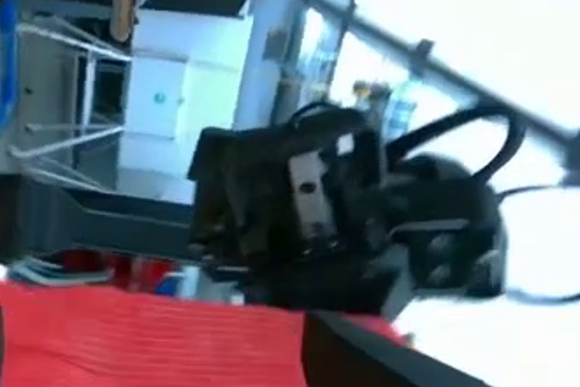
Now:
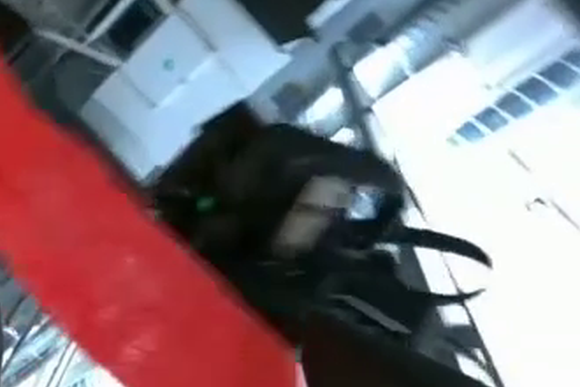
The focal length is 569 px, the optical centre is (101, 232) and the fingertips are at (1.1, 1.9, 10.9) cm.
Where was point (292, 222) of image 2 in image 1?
[303, 202]
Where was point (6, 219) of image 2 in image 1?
[67, 379]
